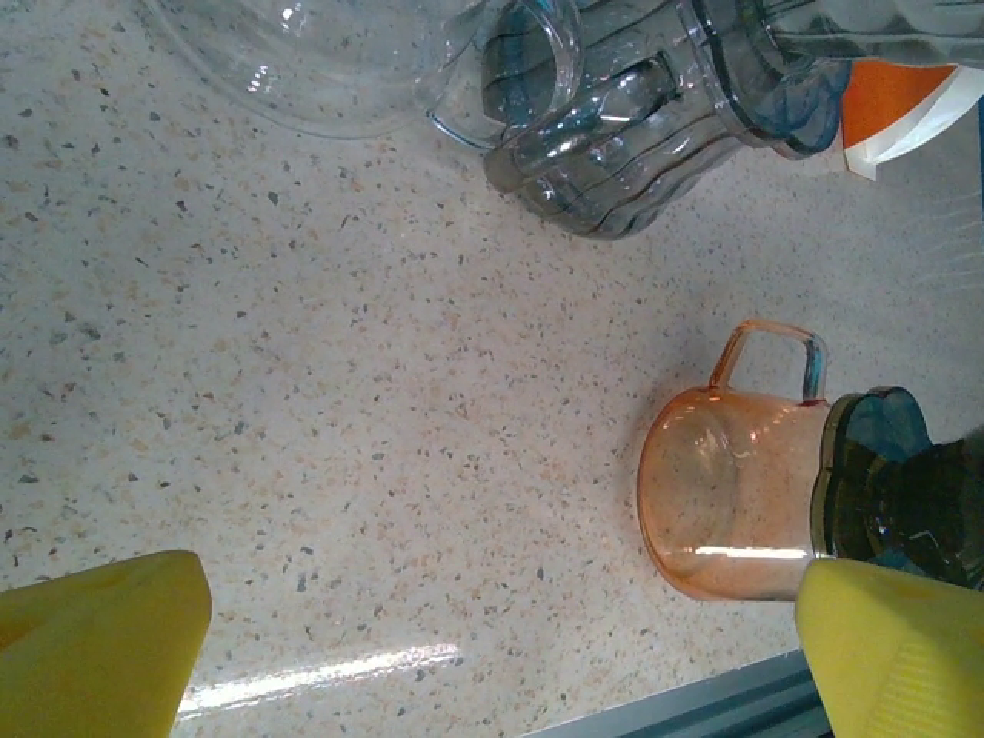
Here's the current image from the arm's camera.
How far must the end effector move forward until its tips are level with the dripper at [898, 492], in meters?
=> Around 0.109 meters forward.
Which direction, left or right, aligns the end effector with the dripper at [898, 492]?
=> The answer is right.
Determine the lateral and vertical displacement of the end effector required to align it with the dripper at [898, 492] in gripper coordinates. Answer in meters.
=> Move the gripper 0.146 meters right and 0.067 meters down.
